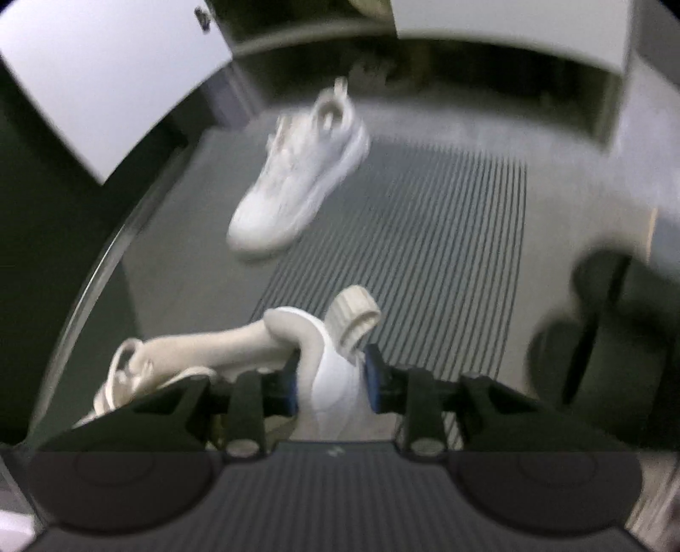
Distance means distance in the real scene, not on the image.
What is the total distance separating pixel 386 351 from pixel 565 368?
0.20 m

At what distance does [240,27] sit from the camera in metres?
0.48

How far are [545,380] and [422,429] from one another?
27.2 centimetres

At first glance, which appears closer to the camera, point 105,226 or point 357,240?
point 357,240

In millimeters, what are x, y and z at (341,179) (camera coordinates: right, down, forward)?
(5, -150, 450)

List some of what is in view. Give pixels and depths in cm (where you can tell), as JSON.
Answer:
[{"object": "white sneaker", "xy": [332, 387]}, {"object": "ribbed grey doormat", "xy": [425, 255], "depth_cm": 35.9}]

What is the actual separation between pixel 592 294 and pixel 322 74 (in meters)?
0.72

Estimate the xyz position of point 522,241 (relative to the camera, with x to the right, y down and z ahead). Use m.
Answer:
(0.221, -0.048, 0.334)

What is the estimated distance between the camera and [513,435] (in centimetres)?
5.8

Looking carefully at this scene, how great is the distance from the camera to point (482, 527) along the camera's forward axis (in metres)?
0.04

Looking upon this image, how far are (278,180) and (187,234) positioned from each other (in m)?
0.21

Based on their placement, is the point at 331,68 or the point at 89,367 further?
the point at 331,68

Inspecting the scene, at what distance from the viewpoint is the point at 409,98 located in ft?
1.76

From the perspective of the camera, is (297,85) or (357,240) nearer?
(357,240)

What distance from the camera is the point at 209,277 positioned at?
0.43 meters

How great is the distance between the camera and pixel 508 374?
10.64 inches

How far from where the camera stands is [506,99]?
478 millimetres

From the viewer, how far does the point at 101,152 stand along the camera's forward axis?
1.206 ft
